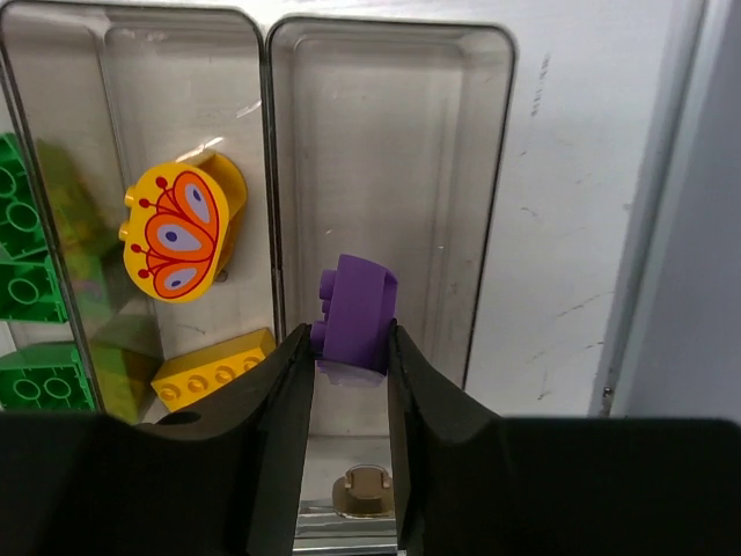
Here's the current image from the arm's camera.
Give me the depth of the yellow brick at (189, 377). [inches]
about 9.2 inches
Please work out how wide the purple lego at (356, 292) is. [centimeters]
about 2.0 centimeters
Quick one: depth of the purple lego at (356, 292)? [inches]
about 5.4 inches
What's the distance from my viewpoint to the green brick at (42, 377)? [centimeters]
about 22.9 centimeters
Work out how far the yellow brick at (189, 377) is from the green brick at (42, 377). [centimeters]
about 7.4 centimeters
